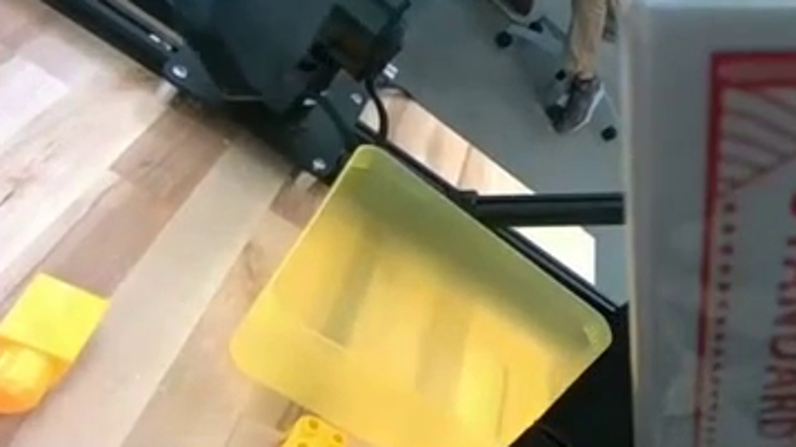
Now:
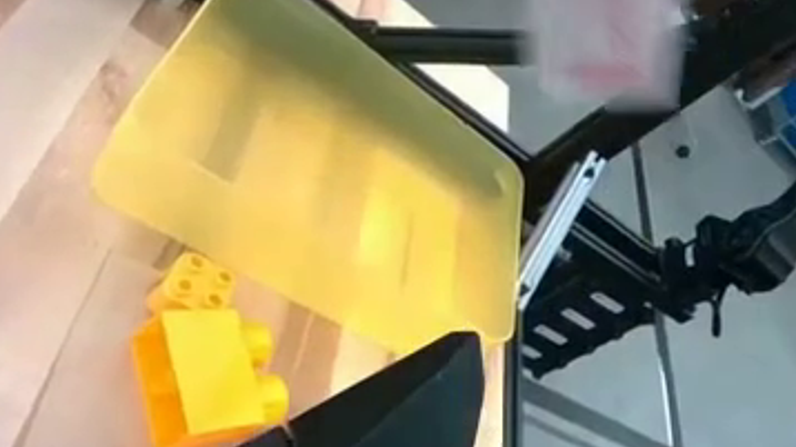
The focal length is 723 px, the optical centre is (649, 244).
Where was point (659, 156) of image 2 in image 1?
hidden
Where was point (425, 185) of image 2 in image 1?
[519, 339]
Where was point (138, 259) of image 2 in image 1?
[264, 422]
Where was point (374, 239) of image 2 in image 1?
[471, 394]
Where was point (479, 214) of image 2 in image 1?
[568, 365]
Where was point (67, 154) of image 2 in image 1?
[211, 327]
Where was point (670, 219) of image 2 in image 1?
hidden
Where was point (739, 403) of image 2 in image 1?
out of view
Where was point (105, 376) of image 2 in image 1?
out of view
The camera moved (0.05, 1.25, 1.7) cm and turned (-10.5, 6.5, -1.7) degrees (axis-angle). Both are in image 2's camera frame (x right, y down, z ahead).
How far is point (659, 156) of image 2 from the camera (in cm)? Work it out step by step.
Match in image 1: hidden, so can't triangulate
Estimated depth ≈ 335.7 cm
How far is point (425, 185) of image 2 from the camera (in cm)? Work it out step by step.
Match in image 1: (519, 339)
Lens distortion: small
Corrected for the turn = (519, 339) rotated by (10.5, -6.5, 1.7) degrees = (432, 201)
Disparity in y = 201 - 185 = 16 px
Pixels from centre = 201 - 244 = -43 px
Depth = (focal length · move down - pixels from centre · move ahead) / disparity = (723 · 1.25 - (-43) · 1.7) / 16 = (903.75 - (-73.1)) / 16 = 976.85 / 16 = 61.1 cm
